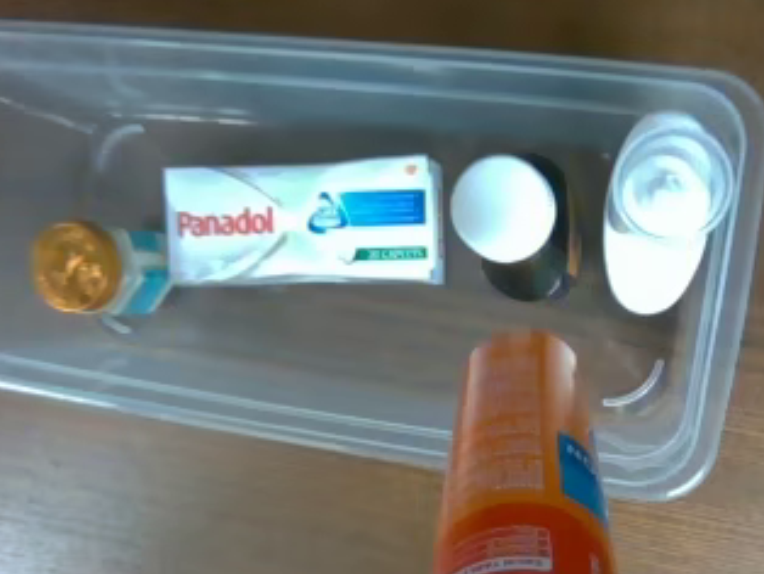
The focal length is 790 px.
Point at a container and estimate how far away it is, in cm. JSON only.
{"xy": [40, 115], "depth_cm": 34.8}
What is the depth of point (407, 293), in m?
0.365
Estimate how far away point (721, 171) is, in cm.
19.5
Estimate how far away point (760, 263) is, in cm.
33.3
